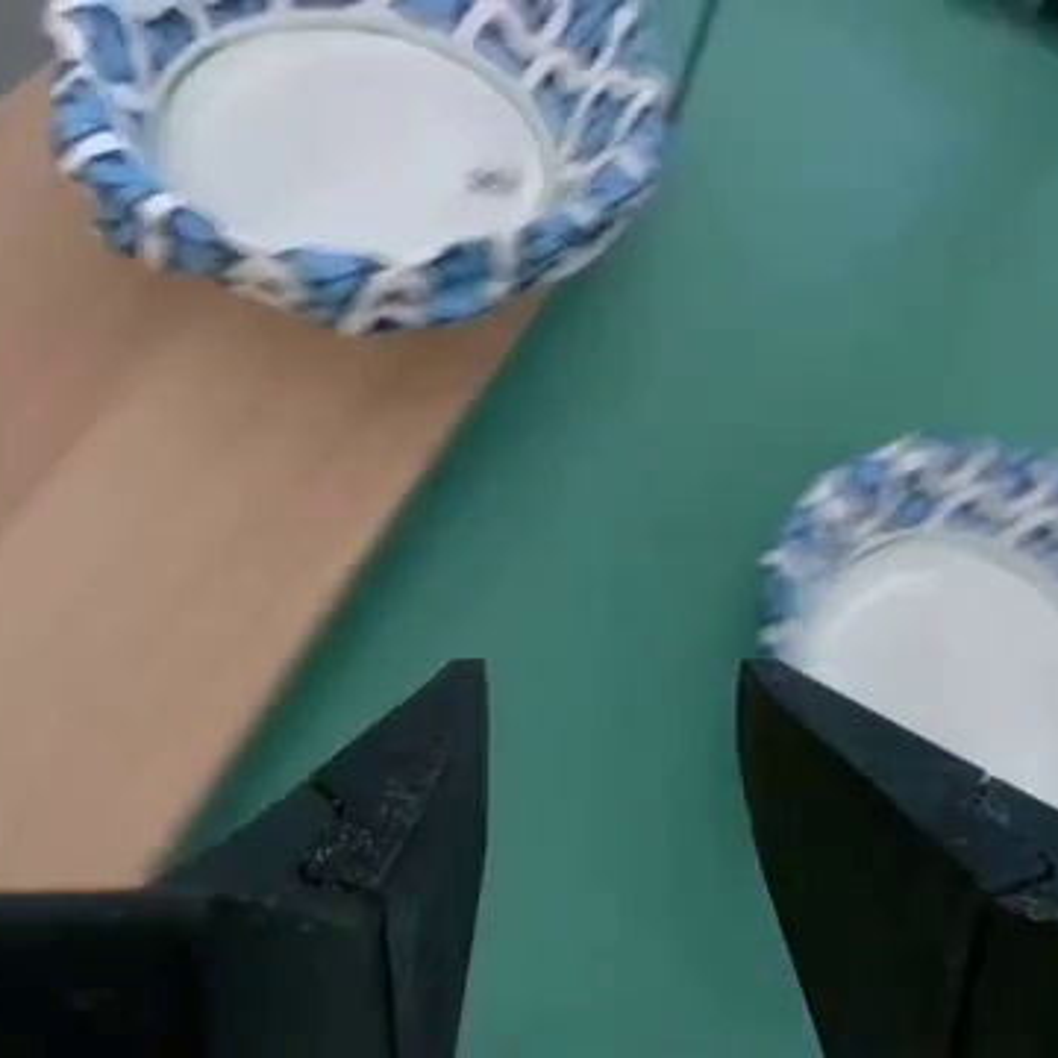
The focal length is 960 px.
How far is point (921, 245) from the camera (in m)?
0.439
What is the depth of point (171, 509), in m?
0.279
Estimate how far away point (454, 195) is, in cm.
30.5
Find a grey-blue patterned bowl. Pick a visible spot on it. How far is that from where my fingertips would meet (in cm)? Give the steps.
Where the fingertips would meet: at (617, 706), depth ≈ 11.0 cm
Grey-blue patterned bowl: at (551, 54), depth ≈ 32.5 cm
Forward = object depth - fingertip depth = 32.5 - 11.0 = 21.5 cm
Right of the fingertips ≈ -0.2 cm
Down from the fingertips ≈ -18.5 cm
Total distance = sqrt(forward^2 + right^2 + down^2) = sqrt(21.5^2 + (-0.2)^2 + (-18.5)^2) = 28.4 cm
